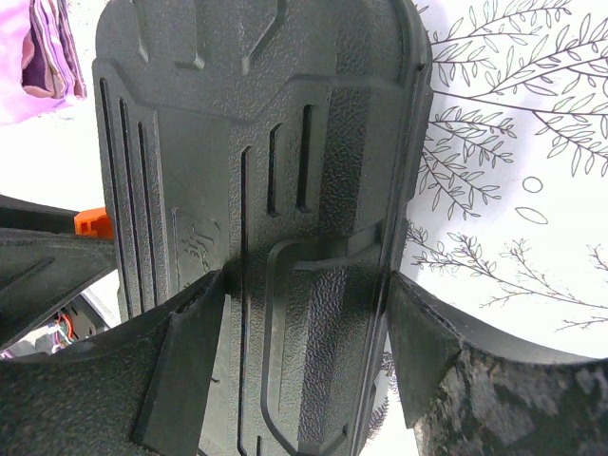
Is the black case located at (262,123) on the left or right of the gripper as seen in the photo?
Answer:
Left
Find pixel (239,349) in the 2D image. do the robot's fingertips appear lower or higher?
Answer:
Higher
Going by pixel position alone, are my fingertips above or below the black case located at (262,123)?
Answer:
Below
